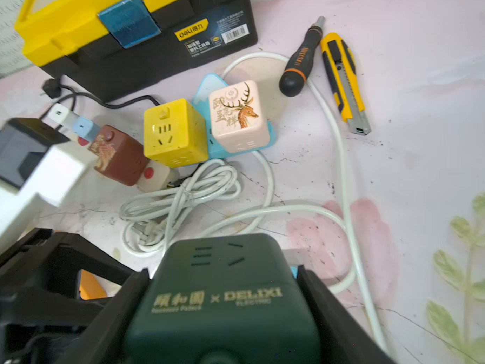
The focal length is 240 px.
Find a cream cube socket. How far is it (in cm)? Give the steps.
Pixel: (240, 132)
Edge pixels: (211, 124), (263, 111)
Apparent size = √((263 - 211)² + (124 - 111)²) = 54 px
True size ≈ 5.6 cm
Depth = focal length · true size / apparent size = 240 · 5.6 / 54 = 24.9 cm
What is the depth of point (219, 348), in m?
0.062
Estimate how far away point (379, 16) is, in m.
0.348
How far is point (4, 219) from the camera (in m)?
0.131
